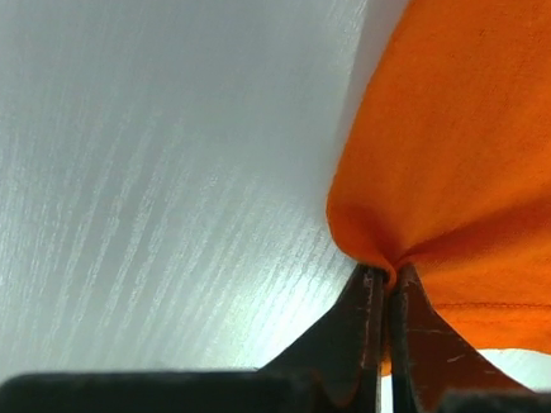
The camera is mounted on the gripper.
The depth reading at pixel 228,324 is 0.162 meters.
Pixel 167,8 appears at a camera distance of 0.105 meters.
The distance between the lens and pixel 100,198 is 0.132 meters.
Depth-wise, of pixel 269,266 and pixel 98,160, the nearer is pixel 98,160.
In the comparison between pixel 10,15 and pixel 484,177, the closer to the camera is pixel 10,15.
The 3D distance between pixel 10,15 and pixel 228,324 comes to 0.093 meters.
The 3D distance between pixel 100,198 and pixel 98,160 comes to 0.010 meters.
